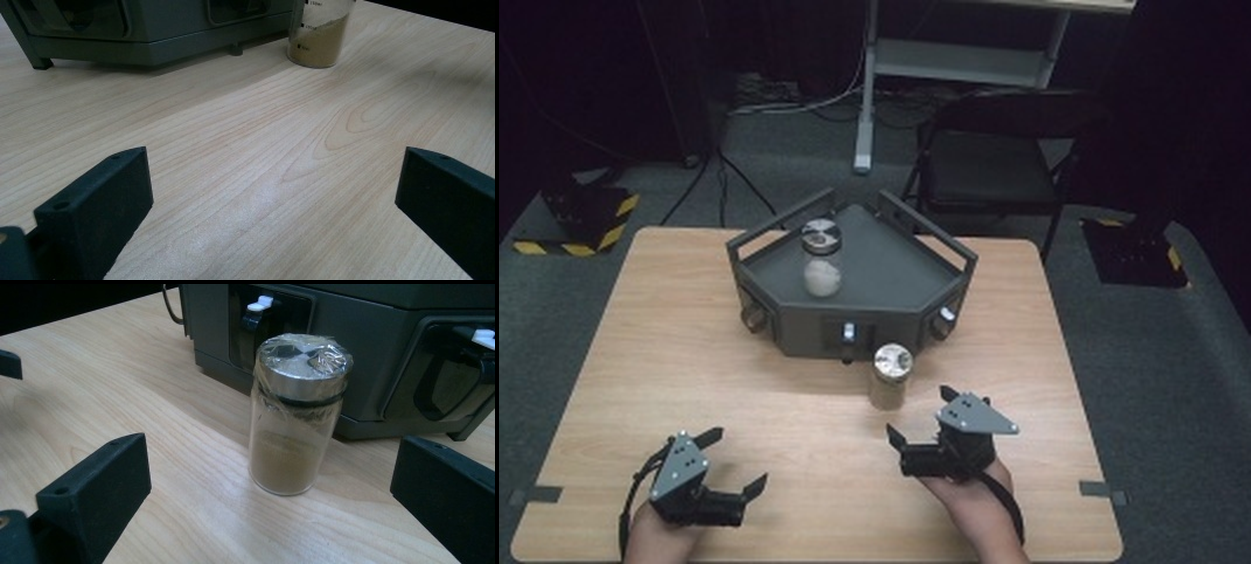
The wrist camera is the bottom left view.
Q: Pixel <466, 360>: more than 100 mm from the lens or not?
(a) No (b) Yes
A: (b)
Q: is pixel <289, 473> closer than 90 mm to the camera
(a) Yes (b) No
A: (b)
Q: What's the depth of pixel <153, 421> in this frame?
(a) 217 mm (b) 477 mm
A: (a)
